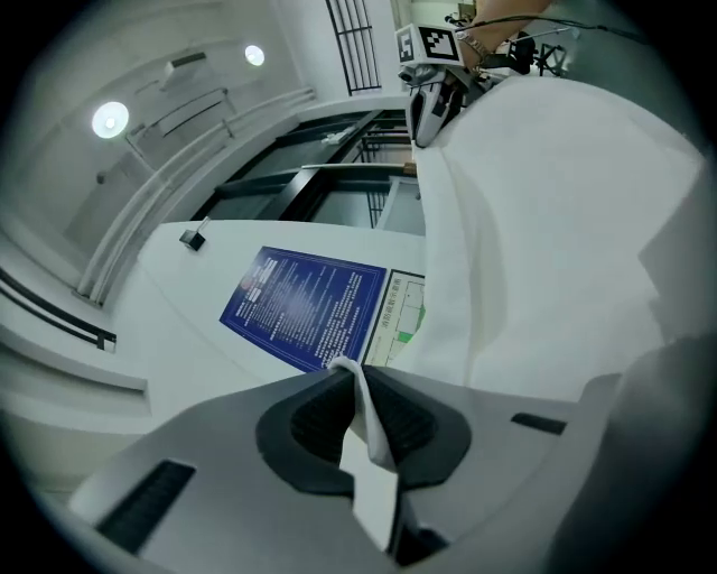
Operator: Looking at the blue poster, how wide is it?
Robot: 29.7 centimetres
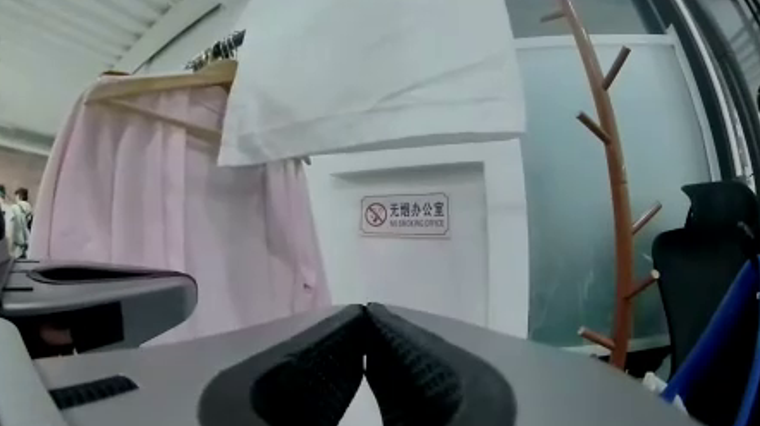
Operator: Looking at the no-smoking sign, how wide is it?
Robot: 12.1 centimetres
